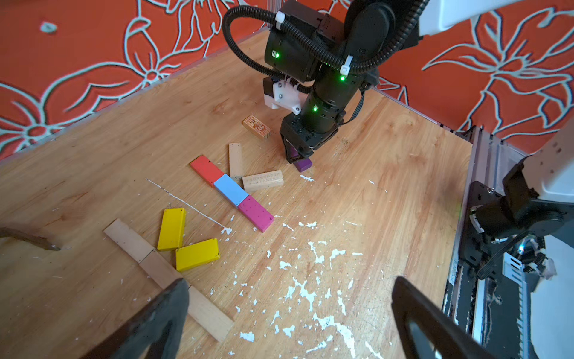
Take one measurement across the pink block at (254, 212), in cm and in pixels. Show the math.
Real size ~ 6.2 cm
Edges: (242, 201), (269, 226)
Size in the image = sqrt((269 - 242)**2 + (226 - 201)**2) = 37 px
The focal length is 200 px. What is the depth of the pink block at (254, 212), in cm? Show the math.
Depth = focal length * real size / size in the image = 200 * 6.2 / 37 = 33.5 cm
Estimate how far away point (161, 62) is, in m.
0.492
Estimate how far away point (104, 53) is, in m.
0.392
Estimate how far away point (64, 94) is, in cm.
37.2
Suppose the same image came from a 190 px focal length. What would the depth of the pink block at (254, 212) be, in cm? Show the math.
Depth = focal length * real size / size in the image = 190 * 6.2 / 37 = 31.8 cm
